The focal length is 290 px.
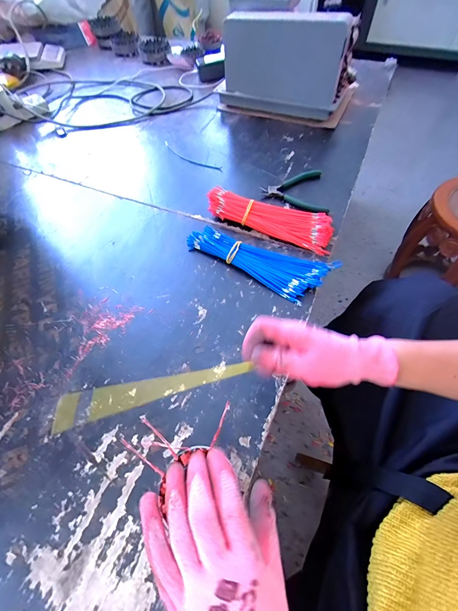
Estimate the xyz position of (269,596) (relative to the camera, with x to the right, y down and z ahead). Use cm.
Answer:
(2.9, 21.0, 20.7)

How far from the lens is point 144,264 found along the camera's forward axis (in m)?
0.533

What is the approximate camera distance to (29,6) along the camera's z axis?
3.475ft

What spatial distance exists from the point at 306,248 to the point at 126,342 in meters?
0.355

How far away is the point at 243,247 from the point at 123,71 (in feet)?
3.091

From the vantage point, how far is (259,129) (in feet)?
2.523

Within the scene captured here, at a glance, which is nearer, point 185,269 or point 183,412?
point 183,412

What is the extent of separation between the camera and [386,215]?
54.78 inches

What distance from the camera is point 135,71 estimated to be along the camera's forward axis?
3.284 ft

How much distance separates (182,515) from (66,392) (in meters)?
0.287

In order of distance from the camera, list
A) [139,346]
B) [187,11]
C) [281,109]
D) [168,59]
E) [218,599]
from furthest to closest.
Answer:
[187,11], [168,59], [281,109], [139,346], [218,599]

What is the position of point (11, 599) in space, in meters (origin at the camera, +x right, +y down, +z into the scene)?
(-0.227, 0.307, 0.300)

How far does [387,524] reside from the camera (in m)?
0.359

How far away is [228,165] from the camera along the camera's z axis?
686mm

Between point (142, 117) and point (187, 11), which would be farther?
point (187, 11)

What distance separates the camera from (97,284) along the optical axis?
1.704ft

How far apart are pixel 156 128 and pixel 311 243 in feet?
1.920

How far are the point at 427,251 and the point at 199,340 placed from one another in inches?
42.52

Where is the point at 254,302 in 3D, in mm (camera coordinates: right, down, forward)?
(43, -5, 481)

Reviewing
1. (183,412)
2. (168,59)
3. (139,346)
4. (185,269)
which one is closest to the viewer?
(183,412)

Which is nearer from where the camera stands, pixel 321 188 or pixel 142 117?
pixel 321 188

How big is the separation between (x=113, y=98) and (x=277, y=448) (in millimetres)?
1201

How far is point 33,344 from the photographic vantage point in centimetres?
46.4
